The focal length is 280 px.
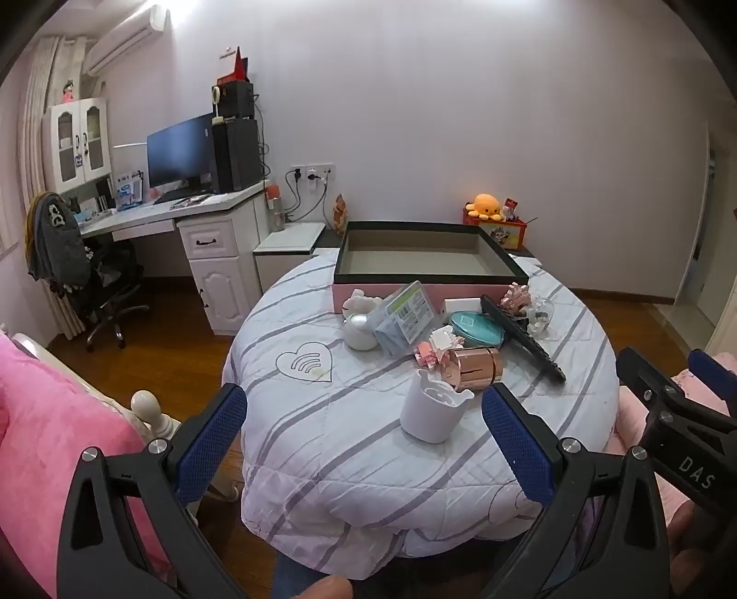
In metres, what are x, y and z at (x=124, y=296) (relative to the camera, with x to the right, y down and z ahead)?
(-1.565, -0.043, 1.383)

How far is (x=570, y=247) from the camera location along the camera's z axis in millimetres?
1552

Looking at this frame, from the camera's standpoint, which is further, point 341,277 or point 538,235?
point 538,235

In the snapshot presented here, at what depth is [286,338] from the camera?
344 mm

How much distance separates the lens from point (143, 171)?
1434 millimetres

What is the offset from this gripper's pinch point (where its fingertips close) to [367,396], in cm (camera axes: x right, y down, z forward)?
(0.6, 5.7, 14.1)

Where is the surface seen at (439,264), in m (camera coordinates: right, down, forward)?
(0.145, -0.074, 0.517)

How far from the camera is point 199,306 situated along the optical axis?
5.574 ft

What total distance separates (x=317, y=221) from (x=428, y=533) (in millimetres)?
1624

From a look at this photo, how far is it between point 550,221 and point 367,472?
1883 mm

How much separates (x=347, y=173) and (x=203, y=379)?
1317 mm

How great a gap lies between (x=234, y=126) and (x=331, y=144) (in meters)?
0.544

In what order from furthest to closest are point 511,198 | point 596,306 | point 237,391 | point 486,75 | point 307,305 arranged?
1. point 596,306
2. point 511,198
3. point 486,75
4. point 307,305
5. point 237,391

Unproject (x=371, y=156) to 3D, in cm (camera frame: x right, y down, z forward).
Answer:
(5.5, -79.9, 139.7)

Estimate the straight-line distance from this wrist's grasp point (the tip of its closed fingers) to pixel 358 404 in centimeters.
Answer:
14.6

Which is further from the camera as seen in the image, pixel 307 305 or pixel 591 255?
pixel 591 255

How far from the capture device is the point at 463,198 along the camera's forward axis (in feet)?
4.872

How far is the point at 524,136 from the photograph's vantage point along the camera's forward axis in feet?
4.011

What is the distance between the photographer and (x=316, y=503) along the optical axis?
0.666ft

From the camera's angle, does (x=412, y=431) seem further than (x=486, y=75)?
No

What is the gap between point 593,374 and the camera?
26.6cm

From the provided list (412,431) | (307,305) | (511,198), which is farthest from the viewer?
(511,198)

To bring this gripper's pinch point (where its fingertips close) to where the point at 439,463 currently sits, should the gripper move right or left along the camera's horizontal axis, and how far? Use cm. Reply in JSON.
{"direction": "right", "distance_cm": 6.5}

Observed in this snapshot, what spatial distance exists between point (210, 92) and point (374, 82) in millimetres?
977

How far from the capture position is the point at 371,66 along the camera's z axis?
1100 mm

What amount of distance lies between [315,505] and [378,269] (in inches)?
15.24

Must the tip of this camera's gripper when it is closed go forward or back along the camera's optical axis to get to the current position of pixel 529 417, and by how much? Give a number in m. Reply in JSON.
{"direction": "back", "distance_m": 0.054}
